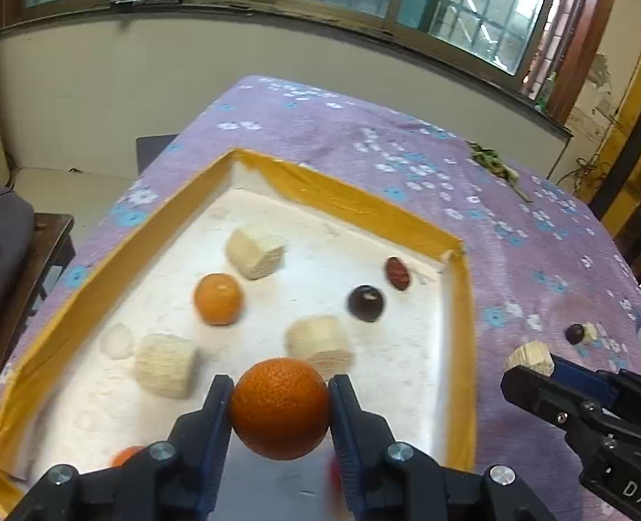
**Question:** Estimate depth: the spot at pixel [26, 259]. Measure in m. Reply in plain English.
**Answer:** The spot at pixel [26, 259] sits about 0.486m away.

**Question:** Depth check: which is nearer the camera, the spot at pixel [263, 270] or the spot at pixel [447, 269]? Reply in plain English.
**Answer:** the spot at pixel [263, 270]

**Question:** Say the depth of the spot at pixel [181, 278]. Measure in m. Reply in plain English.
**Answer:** Roughly 0.227m.

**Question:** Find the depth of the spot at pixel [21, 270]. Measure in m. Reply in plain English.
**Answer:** It's roughly 0.459m from the lens.

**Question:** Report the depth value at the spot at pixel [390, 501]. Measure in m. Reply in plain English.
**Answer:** It's 0.063m away.

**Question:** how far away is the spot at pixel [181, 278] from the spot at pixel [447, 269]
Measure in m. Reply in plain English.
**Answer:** Around 0.228m, point to point.

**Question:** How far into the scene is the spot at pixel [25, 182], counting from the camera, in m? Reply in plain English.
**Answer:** Somewhere near 1.301m.

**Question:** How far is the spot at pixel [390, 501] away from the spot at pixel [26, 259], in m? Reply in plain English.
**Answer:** Somewhere around 0.709m.

